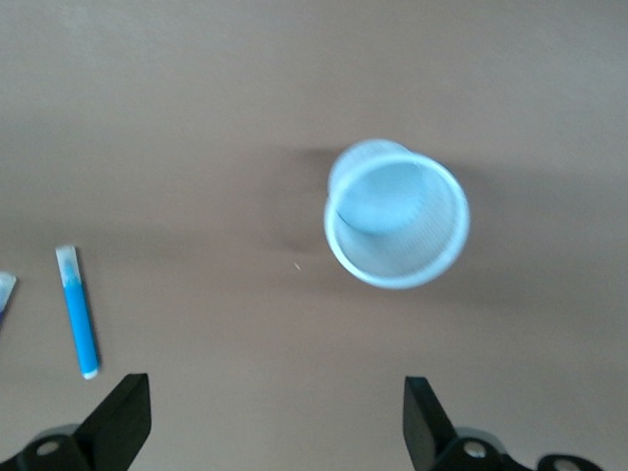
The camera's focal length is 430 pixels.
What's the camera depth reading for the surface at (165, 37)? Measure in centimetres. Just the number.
33.1

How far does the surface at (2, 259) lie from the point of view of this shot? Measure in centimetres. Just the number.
38.9

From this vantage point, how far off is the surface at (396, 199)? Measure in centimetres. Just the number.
36.6

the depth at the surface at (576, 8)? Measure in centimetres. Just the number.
32.4

